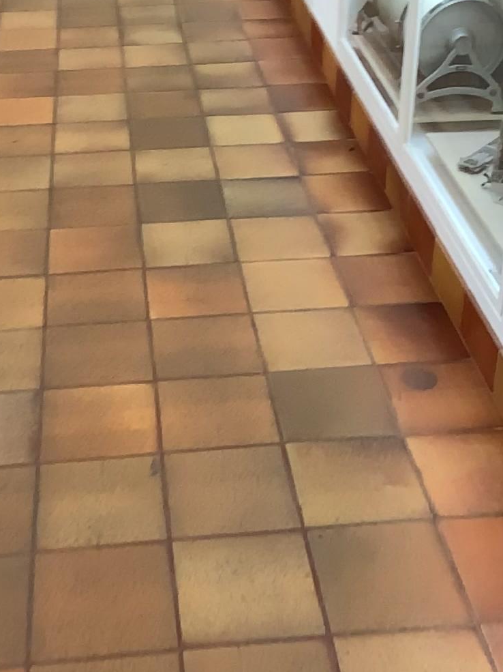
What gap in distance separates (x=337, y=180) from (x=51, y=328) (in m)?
1.11

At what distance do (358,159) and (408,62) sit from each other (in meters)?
0.37

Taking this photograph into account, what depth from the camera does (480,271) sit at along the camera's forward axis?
247 cm

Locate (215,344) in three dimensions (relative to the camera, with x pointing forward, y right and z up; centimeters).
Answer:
(258, -9, -2)

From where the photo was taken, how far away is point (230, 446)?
2.28 meters

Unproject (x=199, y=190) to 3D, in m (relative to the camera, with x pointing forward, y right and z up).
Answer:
(3.23, -0.15, 0.43)

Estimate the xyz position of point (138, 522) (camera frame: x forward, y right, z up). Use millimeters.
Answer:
(2097, -217, -356)

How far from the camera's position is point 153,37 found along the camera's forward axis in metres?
4.32

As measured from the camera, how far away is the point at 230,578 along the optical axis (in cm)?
198

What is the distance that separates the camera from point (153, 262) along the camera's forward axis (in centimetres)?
288

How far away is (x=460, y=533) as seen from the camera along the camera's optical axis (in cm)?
208

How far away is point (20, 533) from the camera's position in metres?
2.07

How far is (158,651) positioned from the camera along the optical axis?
6.07 ft

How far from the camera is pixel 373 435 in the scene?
2306 millimetres
